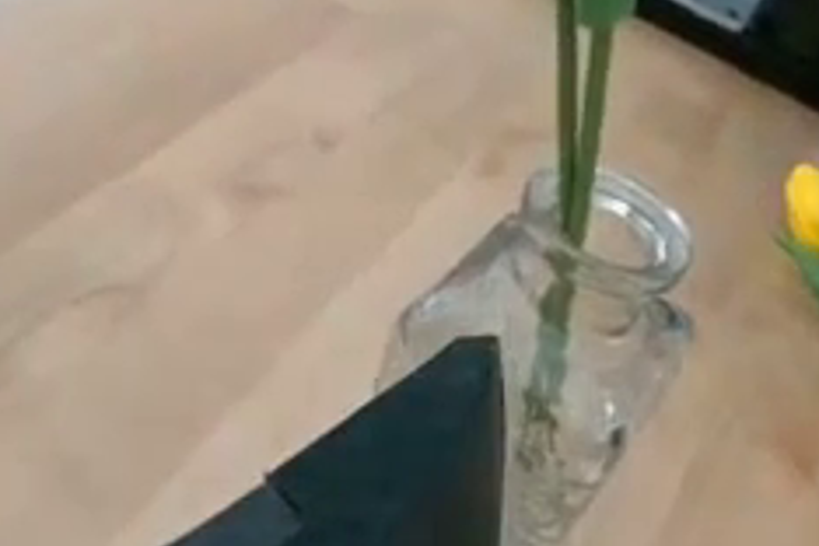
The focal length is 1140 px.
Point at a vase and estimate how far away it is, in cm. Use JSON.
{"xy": [575, 306], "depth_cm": 28.2}
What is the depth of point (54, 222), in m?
0.395
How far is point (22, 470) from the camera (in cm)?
31.7
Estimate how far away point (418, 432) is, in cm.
8.3
